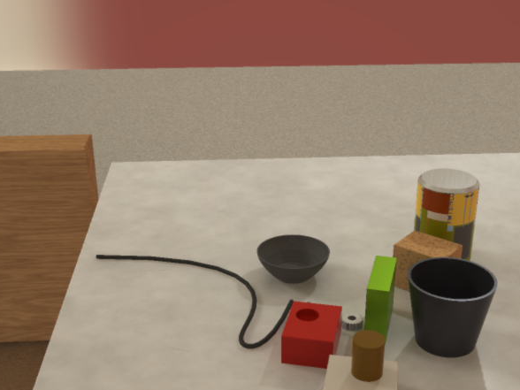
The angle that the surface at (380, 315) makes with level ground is 90°.
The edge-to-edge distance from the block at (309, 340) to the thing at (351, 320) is 0.7 cm.
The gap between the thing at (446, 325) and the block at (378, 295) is 1.8 cm.
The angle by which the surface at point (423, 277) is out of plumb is 11°.
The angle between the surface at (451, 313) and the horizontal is 80°.
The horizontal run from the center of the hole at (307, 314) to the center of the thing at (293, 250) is 14.4 cm.
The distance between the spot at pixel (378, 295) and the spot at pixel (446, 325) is 7.4 cm.
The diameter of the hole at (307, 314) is 2.5 cm.
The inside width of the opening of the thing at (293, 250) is 8.5 cm.
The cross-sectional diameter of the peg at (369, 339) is 3.0 cm.
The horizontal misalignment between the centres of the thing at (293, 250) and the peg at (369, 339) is 24.0 cm.
